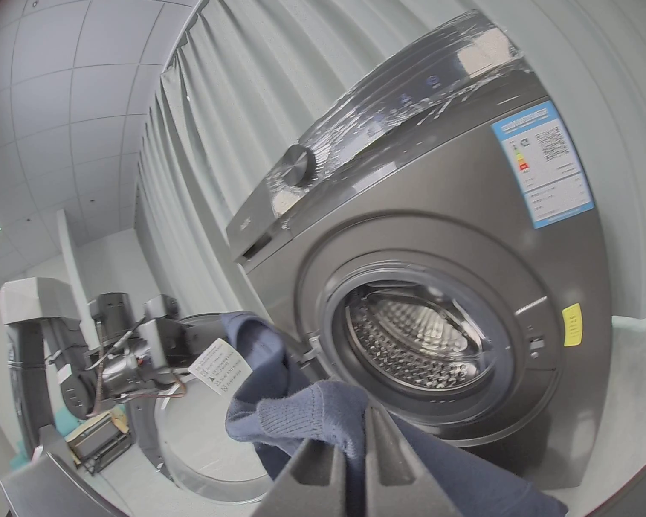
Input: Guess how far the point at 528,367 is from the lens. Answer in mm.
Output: Approximately 194 mm.
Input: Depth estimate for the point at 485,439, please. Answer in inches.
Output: Approximately 9.9 in.
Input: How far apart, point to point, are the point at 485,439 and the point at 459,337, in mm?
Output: Approximately 325 mm.
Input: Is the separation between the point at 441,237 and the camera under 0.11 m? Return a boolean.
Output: False
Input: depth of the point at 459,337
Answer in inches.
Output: Approximately 21.3 in.
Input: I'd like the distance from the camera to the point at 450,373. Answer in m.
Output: Approximately 0.509 m.
